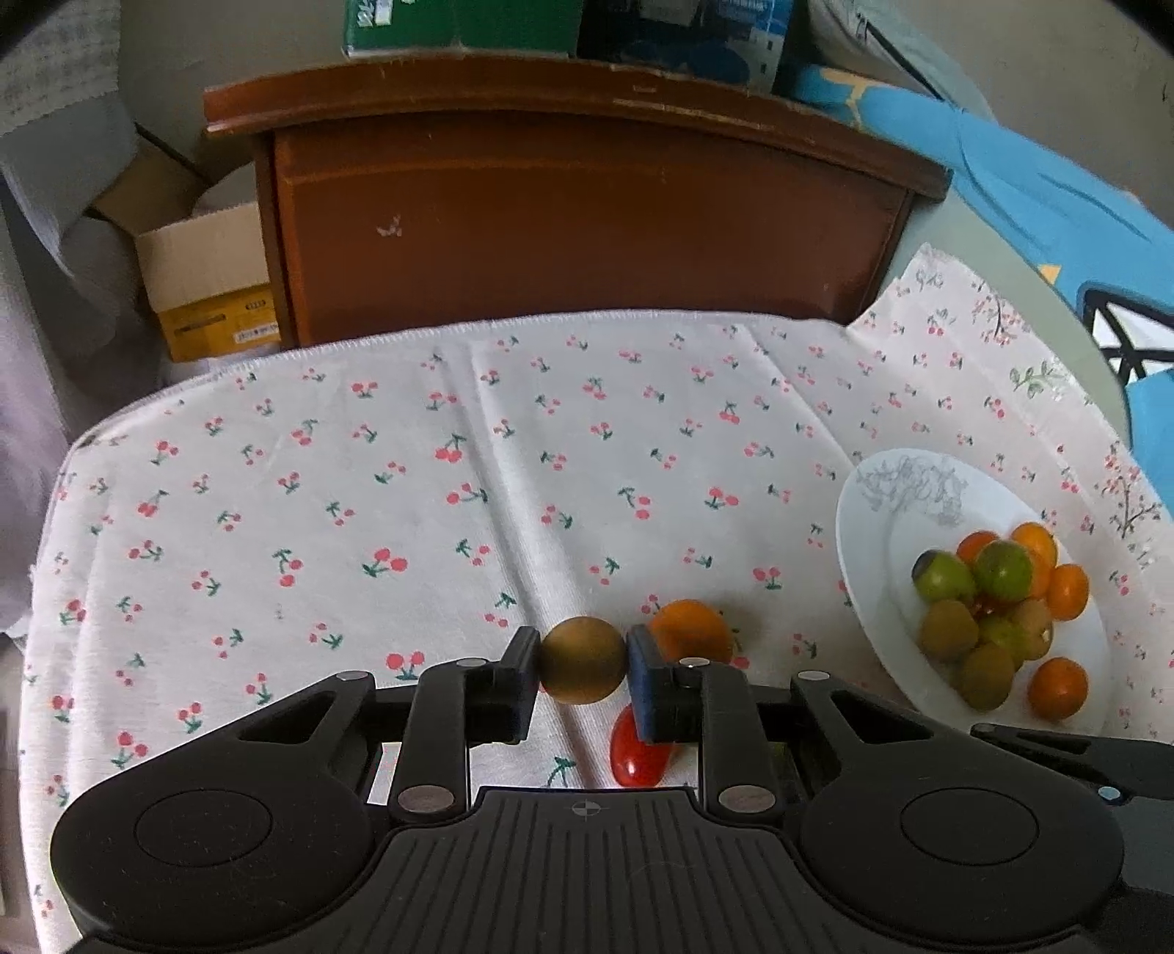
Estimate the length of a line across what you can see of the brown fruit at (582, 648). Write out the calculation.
Physical size ≈ 2.4 cm
Edge pixels: (582, 616), (582, 704)
Size in pixels = 704 - 616 = 88 px
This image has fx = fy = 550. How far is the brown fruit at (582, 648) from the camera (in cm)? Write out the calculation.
Depth = focal length × physical size / size in pixels = 550 × 2.4 / 88 = 15.0 cm
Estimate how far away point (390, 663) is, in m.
0.183
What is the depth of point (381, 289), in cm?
28.8
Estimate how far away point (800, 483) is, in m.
0.279
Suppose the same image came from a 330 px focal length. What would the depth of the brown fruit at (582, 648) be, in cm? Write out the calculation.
Depth = focal length × physical size / size in pixels = 330 × 2.4 / 88 = 9.0 cm
